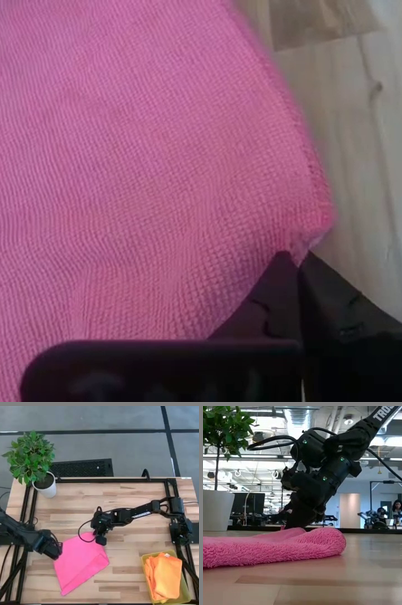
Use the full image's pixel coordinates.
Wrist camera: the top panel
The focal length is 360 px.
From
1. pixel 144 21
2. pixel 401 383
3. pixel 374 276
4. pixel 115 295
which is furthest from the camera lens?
pixel 144 21

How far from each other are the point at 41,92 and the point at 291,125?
0.107 m

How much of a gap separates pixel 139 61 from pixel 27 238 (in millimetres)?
81

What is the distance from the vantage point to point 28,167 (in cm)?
15.5

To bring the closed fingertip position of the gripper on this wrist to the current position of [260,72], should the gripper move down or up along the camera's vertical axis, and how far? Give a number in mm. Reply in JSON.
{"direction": "up", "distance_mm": 67}

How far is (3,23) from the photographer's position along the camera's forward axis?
17.8 centimetres

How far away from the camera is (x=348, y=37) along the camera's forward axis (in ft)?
0.429

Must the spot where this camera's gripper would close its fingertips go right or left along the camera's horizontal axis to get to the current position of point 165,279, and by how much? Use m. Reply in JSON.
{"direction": "left", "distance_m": 0.037}

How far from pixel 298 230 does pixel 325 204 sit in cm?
1.2

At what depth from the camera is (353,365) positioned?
0.052 metres

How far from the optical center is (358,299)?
6.9 cm

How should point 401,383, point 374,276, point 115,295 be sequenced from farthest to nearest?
1. point 115,295
2. point 374,276
3. point 401,383

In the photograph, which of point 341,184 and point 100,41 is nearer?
point 341,184

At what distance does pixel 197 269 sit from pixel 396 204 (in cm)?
6.8

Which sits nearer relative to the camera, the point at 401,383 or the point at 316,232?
the point at 401,383

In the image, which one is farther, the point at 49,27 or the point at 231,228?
the point at 49,27

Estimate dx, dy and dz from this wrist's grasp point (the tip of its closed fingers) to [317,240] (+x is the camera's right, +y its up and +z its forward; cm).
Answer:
(1.1, 0.7, 0.6)

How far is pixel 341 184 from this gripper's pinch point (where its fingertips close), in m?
0.034

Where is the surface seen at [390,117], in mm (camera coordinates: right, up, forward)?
(65, 29, 117)

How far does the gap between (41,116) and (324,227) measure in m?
0.122

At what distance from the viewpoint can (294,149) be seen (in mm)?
120

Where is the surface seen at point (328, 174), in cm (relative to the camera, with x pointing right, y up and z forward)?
(4.4, 0.9, 12.0)

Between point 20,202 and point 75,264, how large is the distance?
0.036m

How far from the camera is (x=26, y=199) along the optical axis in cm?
15.1

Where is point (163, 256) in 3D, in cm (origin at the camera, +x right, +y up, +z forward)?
(-1.2, -1.9, 12.8)

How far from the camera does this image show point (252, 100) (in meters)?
0.130

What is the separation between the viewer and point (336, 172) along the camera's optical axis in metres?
0.119
